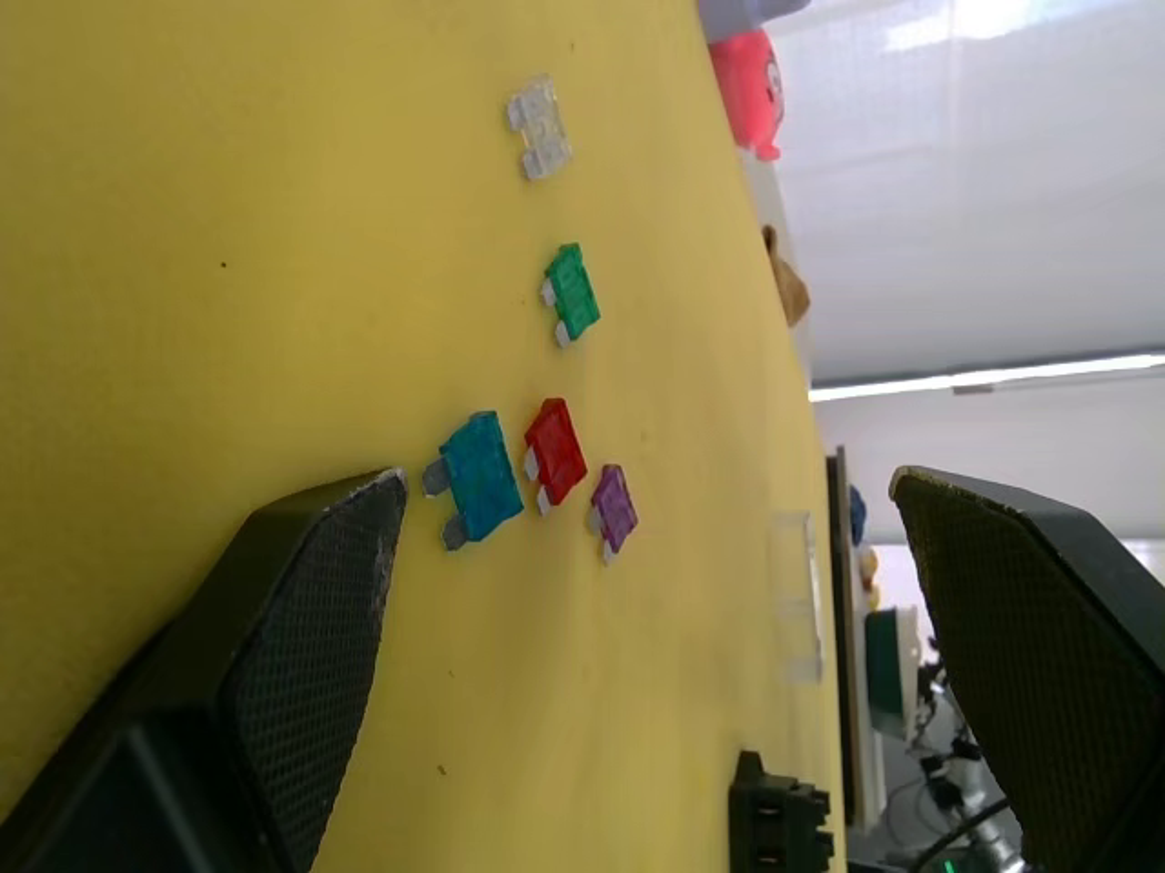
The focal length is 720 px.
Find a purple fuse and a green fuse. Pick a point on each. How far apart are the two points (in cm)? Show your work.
Purple fuse: at (612, 519), depth ≈ 17.5 cm
Green fuse: at (568, 291), depth ≈ 16.4 cm
Offset across the image ≈ 5.4 cm
Depth offset = 17.5 − 16.4 = 1.1 cm
Total distance = √(offset across the image² + depth offset²) = √(5.4² + 1.1²) = 5.5 cm
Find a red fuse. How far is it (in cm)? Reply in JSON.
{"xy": [556, 464], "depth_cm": 14.9}
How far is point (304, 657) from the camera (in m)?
0.066
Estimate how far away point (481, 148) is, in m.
0.139
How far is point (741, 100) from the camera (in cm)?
44.7
